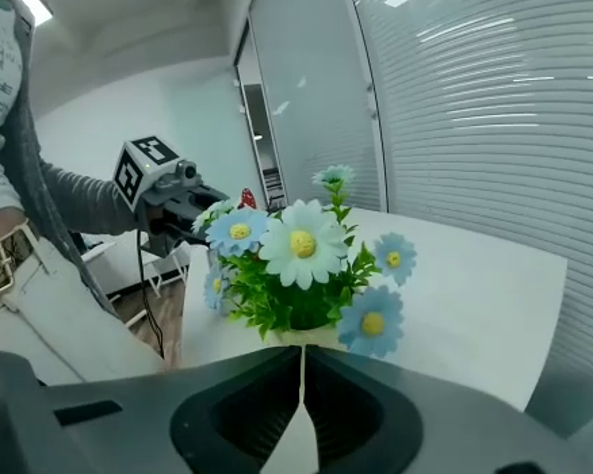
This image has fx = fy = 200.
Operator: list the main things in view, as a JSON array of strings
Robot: ["potted flowers", "white table", "person", "hand-held gripper with square markers", "black cable", "window blinds", "gripper jaws"]
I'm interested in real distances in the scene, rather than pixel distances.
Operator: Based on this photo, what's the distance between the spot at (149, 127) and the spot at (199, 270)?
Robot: Approx. 247.3 cm
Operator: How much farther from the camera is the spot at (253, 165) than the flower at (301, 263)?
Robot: Approx. 242.2 cm
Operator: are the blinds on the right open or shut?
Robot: The blinds on the right are shut.
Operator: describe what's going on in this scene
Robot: A pot of artificial-looking blue and white daisies sits on a white table in a bright indoor room. On the left, a person in a grey top and white trousers holds a gripper device with black-and-white markers up to the flowers. The camera's own dark gripper is in the foreground, with blinds along the right side.
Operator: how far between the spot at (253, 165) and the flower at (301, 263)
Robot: Approx. 264.3 cm
